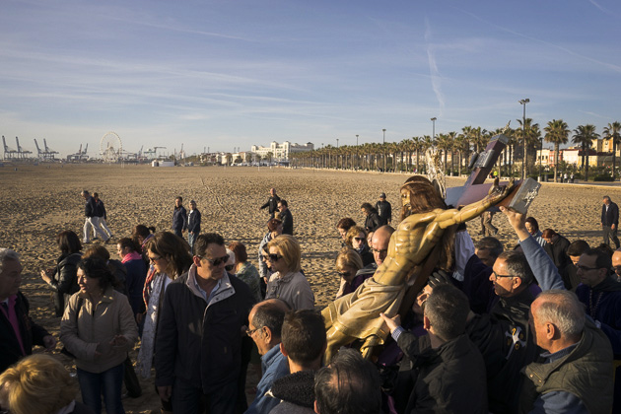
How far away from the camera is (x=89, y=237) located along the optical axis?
46.9ft

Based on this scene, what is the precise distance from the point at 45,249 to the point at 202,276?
12.1 metres

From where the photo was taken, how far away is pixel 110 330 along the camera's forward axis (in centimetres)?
383

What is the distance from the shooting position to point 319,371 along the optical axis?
76.0 inches

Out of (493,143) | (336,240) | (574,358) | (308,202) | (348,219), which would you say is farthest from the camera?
(308,202)

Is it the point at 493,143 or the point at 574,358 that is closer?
the point at 574,358

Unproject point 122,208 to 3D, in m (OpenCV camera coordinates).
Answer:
(-10.75, 0.08, 24.27)

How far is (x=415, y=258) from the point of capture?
2.80 m

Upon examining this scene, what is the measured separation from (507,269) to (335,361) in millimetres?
1664

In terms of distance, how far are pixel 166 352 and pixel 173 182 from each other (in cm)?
4801

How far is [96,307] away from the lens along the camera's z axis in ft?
12.5

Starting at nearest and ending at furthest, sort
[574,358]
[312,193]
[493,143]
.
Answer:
1. [574,358]
2. [493,143]
3. [312,193]

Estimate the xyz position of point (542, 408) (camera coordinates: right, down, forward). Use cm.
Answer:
(124, 108, 227)

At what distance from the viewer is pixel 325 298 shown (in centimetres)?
859

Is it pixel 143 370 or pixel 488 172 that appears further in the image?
pixel 143 370

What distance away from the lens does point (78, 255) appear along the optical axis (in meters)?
5.21

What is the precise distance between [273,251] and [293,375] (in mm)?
2007

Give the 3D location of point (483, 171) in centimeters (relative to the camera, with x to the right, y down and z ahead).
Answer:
(117, -24, 286)

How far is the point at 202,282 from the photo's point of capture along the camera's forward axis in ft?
11.5

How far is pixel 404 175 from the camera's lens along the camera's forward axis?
6794 centimetres

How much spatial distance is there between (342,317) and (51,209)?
25.5 meters

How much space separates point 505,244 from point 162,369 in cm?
1270

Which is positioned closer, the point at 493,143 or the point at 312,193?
the point at 493,143
